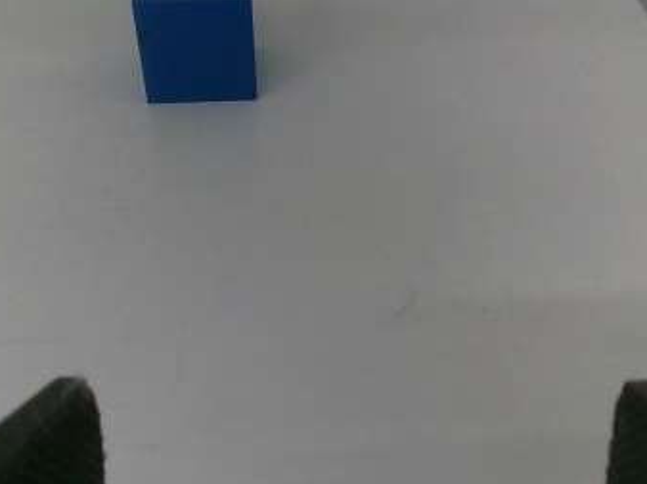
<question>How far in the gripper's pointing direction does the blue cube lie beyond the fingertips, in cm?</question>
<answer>Roughly 27.4 centimetres</answer>
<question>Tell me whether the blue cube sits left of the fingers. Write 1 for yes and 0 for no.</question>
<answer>1</answer>
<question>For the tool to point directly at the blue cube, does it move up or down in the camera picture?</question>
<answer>Up</answer>
